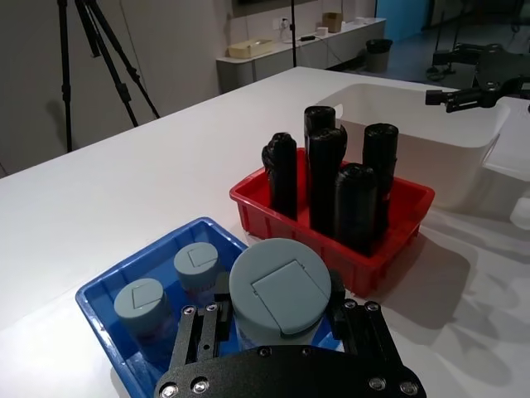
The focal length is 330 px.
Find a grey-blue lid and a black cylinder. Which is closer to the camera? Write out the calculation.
Grey-blue lid: at (280, 282), depth ≈ 16.3 cm
Black cylinder: at (278, 155), depth ≈ 40.3 cm
Depths: 16.3 < 40.3
Answer: grey-blue lid
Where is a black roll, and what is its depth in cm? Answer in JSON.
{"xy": [379, 149], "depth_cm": 38.8}
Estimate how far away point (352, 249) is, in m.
0.365
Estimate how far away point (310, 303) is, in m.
0.157
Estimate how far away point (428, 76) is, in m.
3.226
